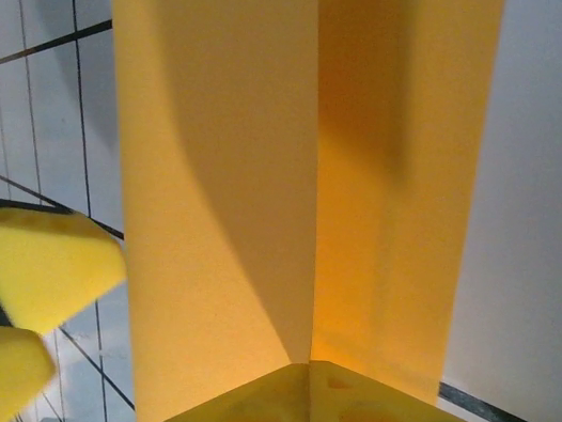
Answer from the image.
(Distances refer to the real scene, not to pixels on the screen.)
Length of the straight line joining pixel x=376, y=212 and pixel x=446, y=90? approx. 3.2 centimetres
Please identify which of pixel x=30, y=167 and pixel x=238, y=16 is nearest the camera. pixel x=238, y=16
I'd like to know which is nearer the camera: pixel x=376, y=212 or pixel x=127, y=407. pixel x=376, y=212
Calculate the distance from pixel x=238, y=16 to pixel x=551, y=256. approx. 8.1 centimetres
Between pixel x=127, y=407 and pixel x=30, y=167, how far is it? approx. 20.0 centimetres
